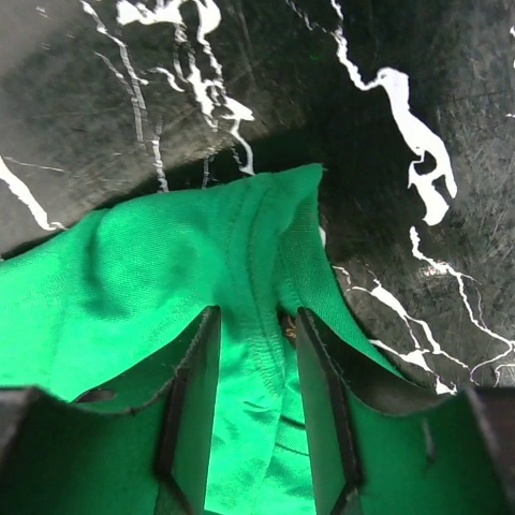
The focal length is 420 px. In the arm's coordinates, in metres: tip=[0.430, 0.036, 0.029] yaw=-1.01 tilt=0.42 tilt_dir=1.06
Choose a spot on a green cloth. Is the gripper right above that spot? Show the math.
Green cloth: at (60, 317)
Spot straight below the gripper: (261, 305)
Gap right in the image ≈ -0.089 m
Gap up in the image ≈ -0.020 m
Image right, in the arm's axes = (cos(yaw), sin(yaw)) = (cos(-1.01), sin(-1.01)) = (0.532, -0.847)
Image up, in the arm's axes = (-sin(yaw), cos(yaw)) = (0.847, 0.532)
Move = gap right * image right + gap up * image up = -0.089 * (0.532, -0.847) + (-0.020) * (0.847, 0.532) = (-0.064, 0.065) m
Target = tip + move = (0.430, 0.036) + (-0.064, 0.065) = (0.366, 0.101) m
Length of the move = sqrt((-0.064)^2 + 0.065^2) = 0.091 m
Lined up (within 0.02 m)? 0.091 >= 0.02, so no
